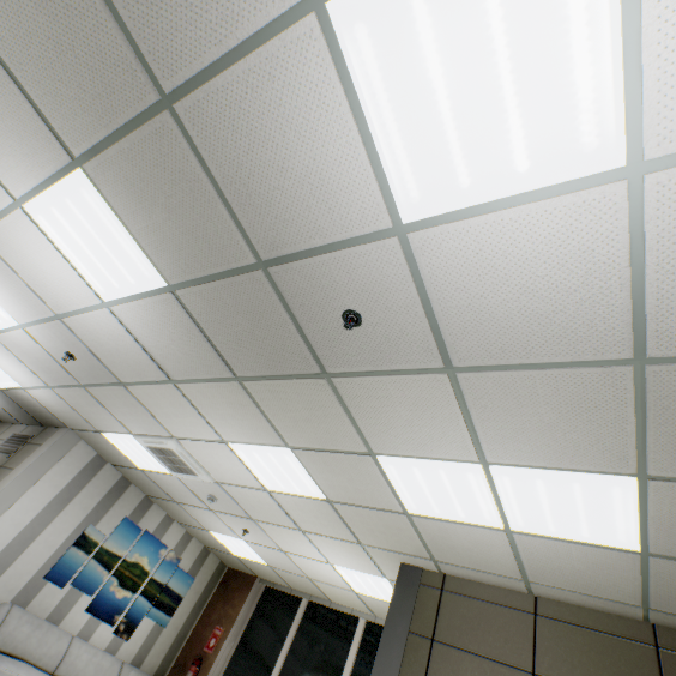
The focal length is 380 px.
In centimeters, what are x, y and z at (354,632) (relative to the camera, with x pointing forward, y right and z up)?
(719, 32, -547)

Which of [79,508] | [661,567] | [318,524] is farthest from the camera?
[79,508]

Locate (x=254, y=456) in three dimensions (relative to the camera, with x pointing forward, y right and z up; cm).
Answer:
(457, -97, -138)

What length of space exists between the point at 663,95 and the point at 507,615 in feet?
15.5

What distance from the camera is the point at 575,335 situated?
197 centimetres

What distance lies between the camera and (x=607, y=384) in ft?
6.82

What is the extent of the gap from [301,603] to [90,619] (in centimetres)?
375

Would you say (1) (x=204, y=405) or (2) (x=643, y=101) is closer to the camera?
(2) (x=643, y=101)

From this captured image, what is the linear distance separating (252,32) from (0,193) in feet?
9.15

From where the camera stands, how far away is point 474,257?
192 cm

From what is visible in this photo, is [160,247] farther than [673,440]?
Yes

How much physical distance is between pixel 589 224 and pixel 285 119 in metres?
1.48

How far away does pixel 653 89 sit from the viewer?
1.27 m

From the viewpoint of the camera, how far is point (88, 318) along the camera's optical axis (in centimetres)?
398

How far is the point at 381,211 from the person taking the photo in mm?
1967

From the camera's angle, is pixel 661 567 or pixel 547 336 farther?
pixel 661 567

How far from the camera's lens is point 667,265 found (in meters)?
1.59

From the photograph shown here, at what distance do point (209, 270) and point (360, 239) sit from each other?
4.05 feet

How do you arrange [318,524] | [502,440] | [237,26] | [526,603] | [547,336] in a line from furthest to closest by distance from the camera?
1. [318,524]
2. [526,603]
3. [502,440]
4. [547,336]
5. [237,26]

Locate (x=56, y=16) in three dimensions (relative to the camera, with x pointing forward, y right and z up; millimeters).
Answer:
(2004, -1430, 1645)

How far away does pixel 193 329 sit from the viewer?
3.35 metres

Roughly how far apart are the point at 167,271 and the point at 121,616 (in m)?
7.60

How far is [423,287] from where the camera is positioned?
7.12 feet
